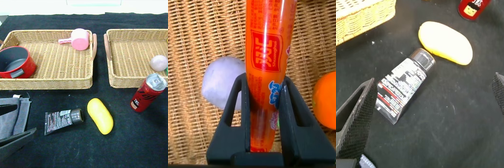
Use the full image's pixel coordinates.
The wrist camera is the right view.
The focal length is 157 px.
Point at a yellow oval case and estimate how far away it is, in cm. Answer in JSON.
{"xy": [445, 42], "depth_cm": 30.0}
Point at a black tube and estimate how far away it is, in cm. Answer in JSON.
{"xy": [404, 84], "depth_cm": 26.2}
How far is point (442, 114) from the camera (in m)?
0.291
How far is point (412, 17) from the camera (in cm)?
34.6
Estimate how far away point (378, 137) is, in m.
0.249
